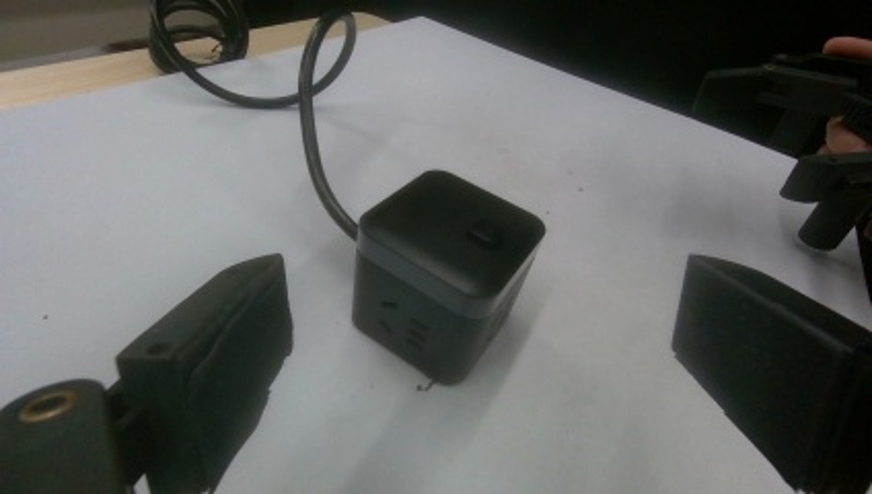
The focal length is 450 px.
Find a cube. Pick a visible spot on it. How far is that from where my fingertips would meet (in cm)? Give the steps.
Where the fingertips would meet: at (474, 276), depth: about 11.4 cm
Cube: at (443, 270), depth: about 15.4 cm
Forward = object depth - fingertip depth = 15.4 - 11.4 = 4.0 cm
Right of the fingertips: about -0.7 cm
Down from the fingertips: about 0.1 cm
Total distance = sqrt(forward^2 + right^2 + down^2) = sqrt(4.0^2 + (-0.7)^2 + 0.1^2) = 4.1 cm
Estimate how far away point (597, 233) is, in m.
0.287
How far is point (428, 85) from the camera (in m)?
0.412
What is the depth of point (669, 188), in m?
0.350
